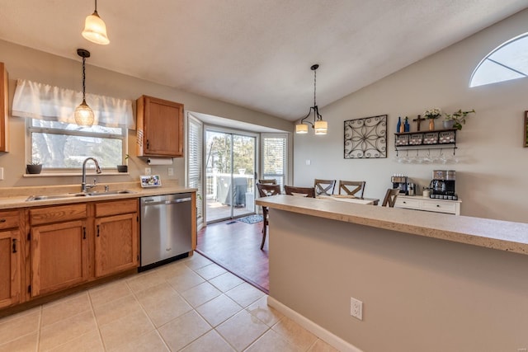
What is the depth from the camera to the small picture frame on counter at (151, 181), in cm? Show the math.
Edge pixels: (140, 181), (161, 181)
Physical size across the view ≈ 29.4 cm
Size in the image = 161 - 140 = 21 px
Focal length ≈ 210 px
Distance from the camera = focal length · physical size / size in the image = 210 · 29.4 / 21 = 294.0 cm
